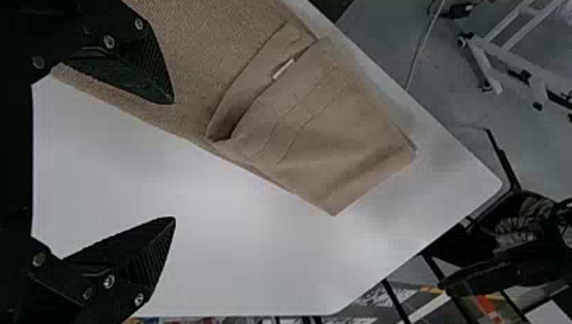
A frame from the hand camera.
the spot at pixel (226, 277) vs the spot at pixel (540, 49) nearer:
spot at pixel (226, 277)
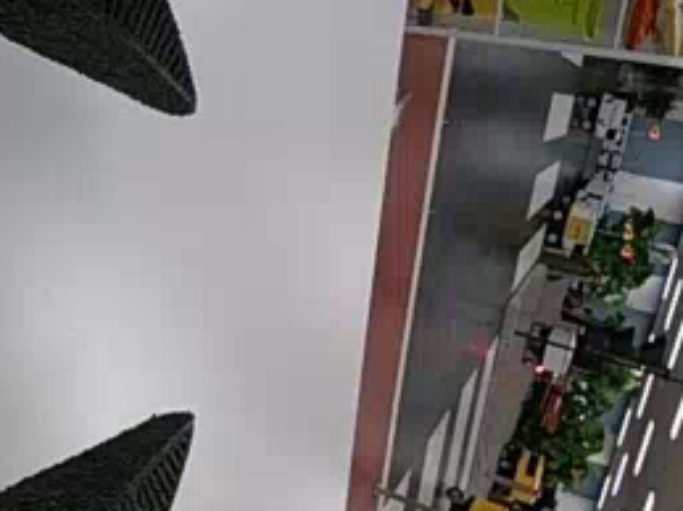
the spot at pixel (283, 101) vs the spot at pixel (642, 325) nearer:
spot at pixel (283, 101)
